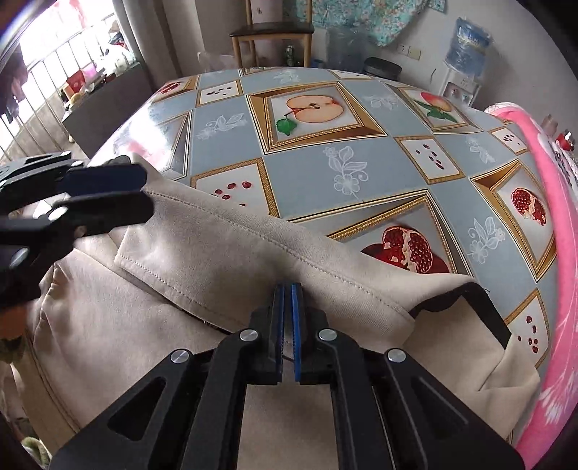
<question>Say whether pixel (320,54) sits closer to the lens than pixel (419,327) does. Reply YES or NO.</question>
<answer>NO</answer>
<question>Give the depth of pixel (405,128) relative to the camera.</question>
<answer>23.5 cm</answer>
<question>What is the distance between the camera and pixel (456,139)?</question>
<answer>22.8 cm</answer>
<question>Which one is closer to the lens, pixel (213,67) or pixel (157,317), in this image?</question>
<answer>Pixel (157,317)</answer>
